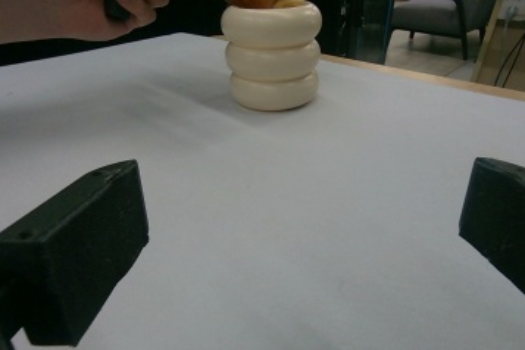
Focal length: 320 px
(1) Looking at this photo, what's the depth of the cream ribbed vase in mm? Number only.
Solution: 313
